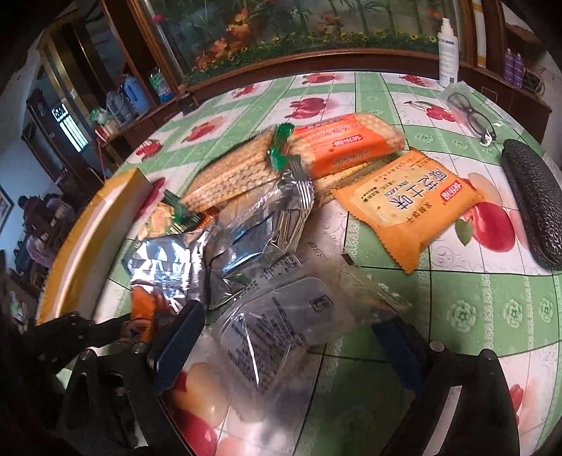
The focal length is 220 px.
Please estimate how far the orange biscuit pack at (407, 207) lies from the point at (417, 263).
roughly 1.5 inches
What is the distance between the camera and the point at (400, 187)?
roughly 5.3 inches
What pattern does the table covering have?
It has green and whitish checks decorated with red fruit and pale flowers.
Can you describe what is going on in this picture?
Black gripper fingers reach in from the bottom of the view toward a pile of packaged snacks and crumpled wrappers on a table. The table has a patterned cover, and a pair of glasses, a dark textured case and a white bottle are also on or near it. Behind it are a large glass tank with plants and a cluttered room.
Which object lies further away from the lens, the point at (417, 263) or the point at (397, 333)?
the point at (417, 263)
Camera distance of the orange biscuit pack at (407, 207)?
roughly 4.9 inches
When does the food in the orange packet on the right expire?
The photo doesn't show an expiry date I can read, so I can't tell.
